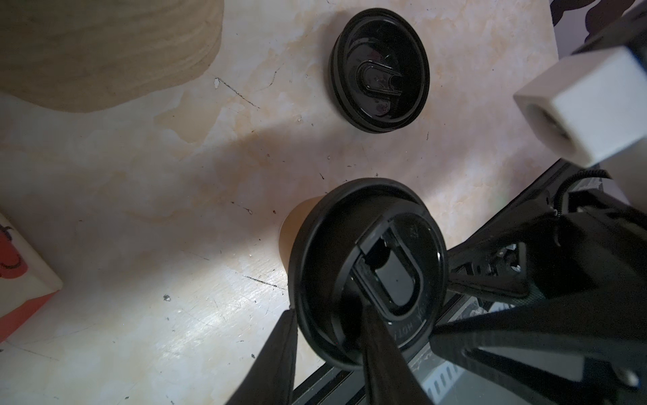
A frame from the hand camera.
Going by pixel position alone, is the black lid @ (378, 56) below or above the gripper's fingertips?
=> above
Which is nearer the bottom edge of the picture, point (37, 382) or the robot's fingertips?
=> point (37, 382)
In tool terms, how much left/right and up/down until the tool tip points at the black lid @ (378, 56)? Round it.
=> 5 cm right; 10 cm up
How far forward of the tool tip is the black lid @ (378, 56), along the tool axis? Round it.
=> around 17 cm
